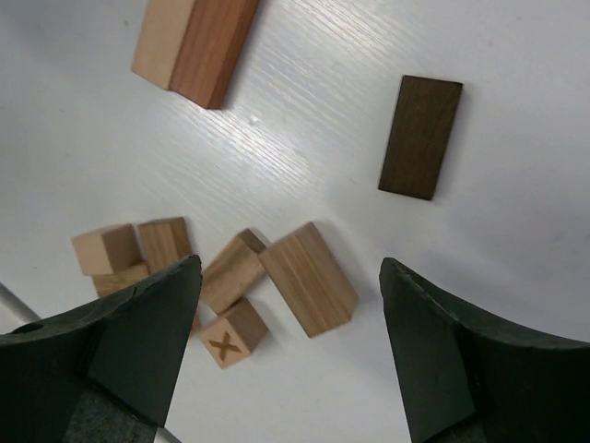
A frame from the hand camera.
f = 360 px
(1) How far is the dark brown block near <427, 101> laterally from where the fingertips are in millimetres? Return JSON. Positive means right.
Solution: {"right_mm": 66}
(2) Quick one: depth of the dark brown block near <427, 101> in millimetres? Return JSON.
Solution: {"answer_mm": 178}
